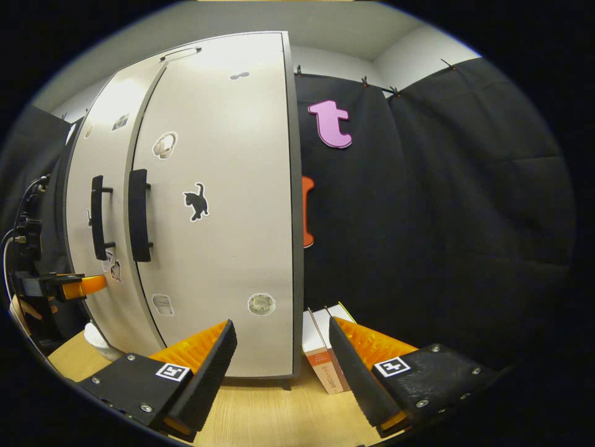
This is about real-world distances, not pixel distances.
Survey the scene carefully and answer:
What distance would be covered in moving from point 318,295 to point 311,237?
1.056 ft

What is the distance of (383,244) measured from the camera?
0.891 metres

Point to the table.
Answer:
(264, 416)

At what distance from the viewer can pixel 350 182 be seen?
34.61 inches

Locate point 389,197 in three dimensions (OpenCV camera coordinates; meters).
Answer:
(0.453, -0.147, 0.886)

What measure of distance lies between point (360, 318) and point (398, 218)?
61.9cm

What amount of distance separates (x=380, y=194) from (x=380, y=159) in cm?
19.9

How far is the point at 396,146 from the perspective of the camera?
0.884 m

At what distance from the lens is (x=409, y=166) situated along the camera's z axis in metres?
0.859

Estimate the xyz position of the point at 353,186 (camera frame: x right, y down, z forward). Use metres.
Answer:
(0.263, -0.194, 0.880)

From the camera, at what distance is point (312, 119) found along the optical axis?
0.852 metres

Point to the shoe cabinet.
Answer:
(227, 92)

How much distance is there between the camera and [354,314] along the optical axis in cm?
90.0

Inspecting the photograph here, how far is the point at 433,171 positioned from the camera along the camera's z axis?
732 mm

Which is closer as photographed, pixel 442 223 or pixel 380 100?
pixel 442 223

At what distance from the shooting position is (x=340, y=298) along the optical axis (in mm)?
895

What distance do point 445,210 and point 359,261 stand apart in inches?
19.43

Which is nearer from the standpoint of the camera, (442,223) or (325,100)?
(442,223)
